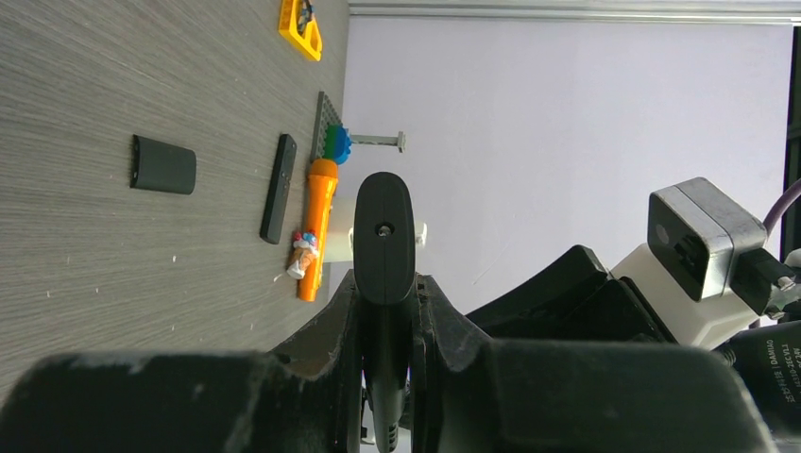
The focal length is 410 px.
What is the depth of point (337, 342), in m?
0.081
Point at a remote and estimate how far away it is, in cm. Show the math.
Location: (284, 155)
Edges: (268, 242), (288, 135)
Size in the image = √((288 - 268)² + (242 - 135)²) = 109 px
Physical size ≈ 15.0 cm
Depth = focal length · physical size / size in the image = 410 · 15.0 / 109 = 56.4 cm
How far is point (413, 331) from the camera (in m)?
0.094
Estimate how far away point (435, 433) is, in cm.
6.2
